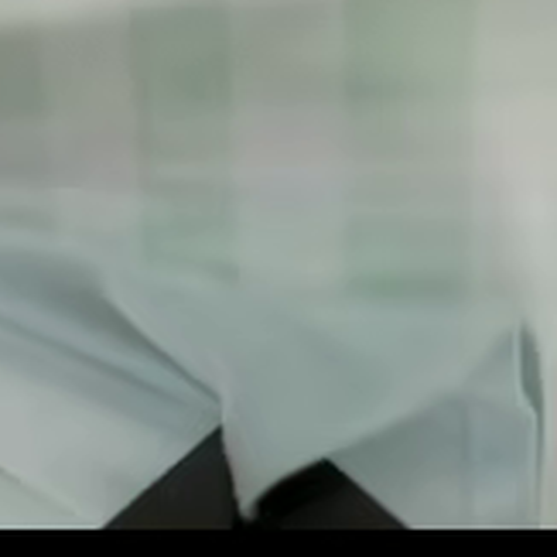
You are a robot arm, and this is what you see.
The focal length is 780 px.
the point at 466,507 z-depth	0.270 meters
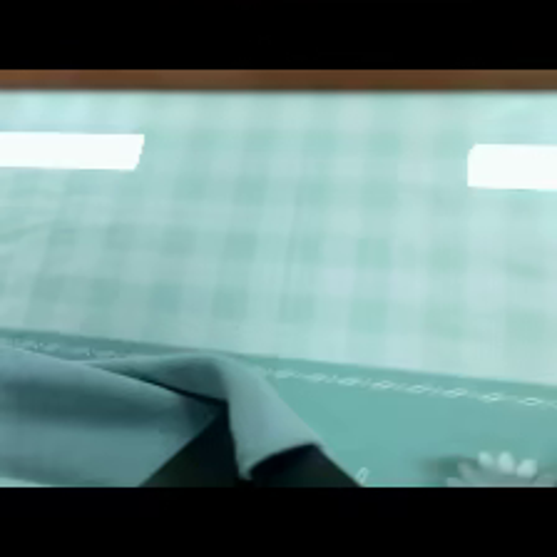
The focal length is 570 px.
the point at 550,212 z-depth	0.617 meters
